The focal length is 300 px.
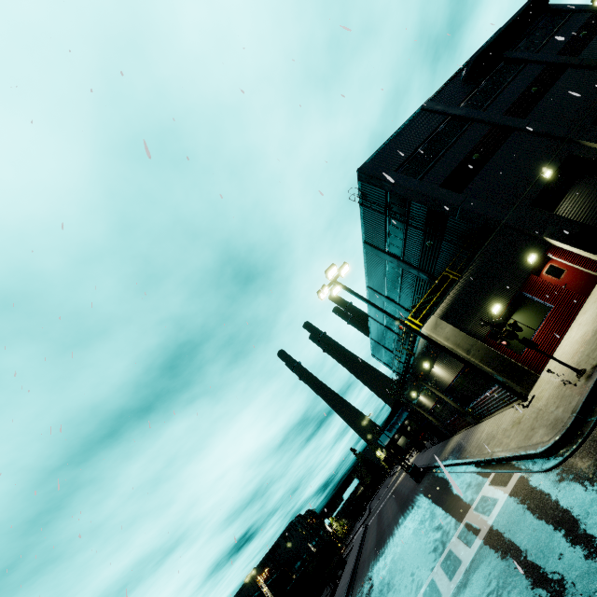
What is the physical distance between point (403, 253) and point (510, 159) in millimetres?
9369

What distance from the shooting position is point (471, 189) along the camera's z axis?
60.7ft

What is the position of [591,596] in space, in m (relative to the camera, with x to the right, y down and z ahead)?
(4.14, 4.21, 4.21)

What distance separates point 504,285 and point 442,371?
5.80 m

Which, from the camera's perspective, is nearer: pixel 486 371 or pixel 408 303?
pixel 486 371

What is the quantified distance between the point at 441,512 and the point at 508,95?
27665 mm

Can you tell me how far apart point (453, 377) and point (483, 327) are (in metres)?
4.06

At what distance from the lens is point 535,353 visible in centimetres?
1322

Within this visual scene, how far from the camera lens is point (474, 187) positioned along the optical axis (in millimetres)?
18547

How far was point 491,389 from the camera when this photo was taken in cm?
1499

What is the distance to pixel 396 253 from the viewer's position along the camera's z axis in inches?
1037

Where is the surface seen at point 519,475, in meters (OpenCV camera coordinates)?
(6.64, 5.32, 8.98)

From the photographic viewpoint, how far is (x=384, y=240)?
25.9 m

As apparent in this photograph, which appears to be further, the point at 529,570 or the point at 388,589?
the point at 388,589

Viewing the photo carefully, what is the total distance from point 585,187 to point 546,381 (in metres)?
13.1

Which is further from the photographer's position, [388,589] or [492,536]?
[388,589]

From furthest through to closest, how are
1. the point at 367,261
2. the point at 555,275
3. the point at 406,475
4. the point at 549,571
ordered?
the point at 406,475 → the point at 367,261 → the point at 555,275 → the point at 549,571

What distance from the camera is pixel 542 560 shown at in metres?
5.63

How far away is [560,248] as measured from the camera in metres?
15.3

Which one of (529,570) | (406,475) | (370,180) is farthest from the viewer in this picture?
(406,475)

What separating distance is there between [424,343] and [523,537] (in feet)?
33.5

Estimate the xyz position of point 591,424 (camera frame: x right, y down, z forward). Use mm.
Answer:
(6818, 2938, 6938)

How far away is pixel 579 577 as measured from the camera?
4.61 meters
